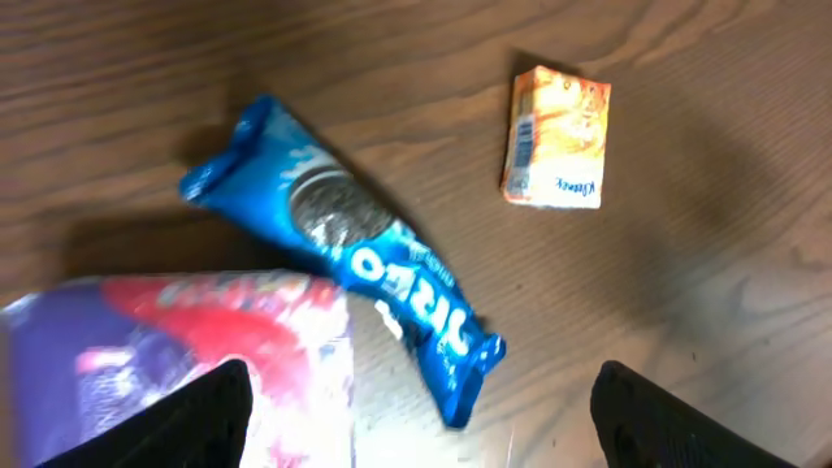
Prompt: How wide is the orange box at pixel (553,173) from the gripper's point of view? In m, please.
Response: Approximately 0.05 meters.

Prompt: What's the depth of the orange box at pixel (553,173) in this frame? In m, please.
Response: Approximately 0.22 meters.

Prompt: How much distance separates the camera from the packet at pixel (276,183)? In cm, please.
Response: Approximately 18 centimeters.

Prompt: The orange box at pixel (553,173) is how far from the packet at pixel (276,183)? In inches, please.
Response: Approximately 5 inches.

